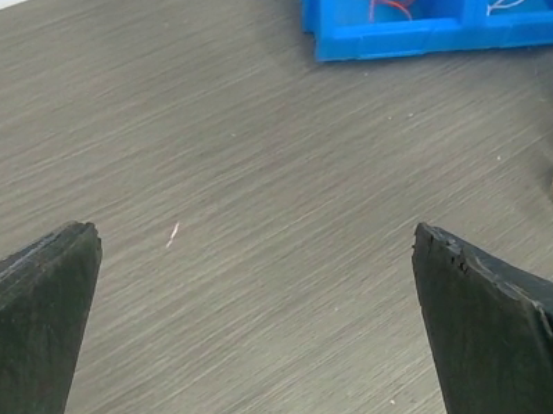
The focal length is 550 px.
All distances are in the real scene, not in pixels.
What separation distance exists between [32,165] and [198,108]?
0.158 metres

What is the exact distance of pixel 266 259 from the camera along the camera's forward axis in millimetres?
450

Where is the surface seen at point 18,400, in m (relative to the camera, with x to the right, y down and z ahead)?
(-0.048, 0.036, 0.102)

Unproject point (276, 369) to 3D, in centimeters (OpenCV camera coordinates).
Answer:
(0.0, 11.9, 41.1)

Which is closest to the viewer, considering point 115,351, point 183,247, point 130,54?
point 115,351

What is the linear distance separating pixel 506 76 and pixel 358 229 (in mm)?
245

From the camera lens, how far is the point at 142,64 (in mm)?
535

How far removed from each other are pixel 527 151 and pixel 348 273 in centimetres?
21.9

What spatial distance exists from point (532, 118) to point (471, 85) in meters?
0.067

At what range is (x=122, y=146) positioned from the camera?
49.0 cm

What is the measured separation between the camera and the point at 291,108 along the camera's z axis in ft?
1.709

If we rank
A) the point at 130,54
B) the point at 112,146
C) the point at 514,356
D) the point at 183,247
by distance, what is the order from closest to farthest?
the point at 514,356
the point at 183,247
the point at 112,146
the point at 130,54

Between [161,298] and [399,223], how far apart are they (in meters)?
0.209

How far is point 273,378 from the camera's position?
408 millimetres

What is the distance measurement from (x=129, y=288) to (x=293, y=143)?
19.4 centimetres

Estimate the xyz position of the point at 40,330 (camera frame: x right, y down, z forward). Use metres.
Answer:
(-0.048, 0.025, 0.111)

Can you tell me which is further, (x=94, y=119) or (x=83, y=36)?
(x=83, y=36)

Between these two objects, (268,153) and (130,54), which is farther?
(130,54)

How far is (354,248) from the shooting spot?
1.506ft

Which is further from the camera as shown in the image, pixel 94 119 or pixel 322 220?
pixel 94 119

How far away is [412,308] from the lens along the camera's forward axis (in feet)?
1.442

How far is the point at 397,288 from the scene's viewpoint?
0.446 meters

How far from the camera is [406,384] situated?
1.354 feet
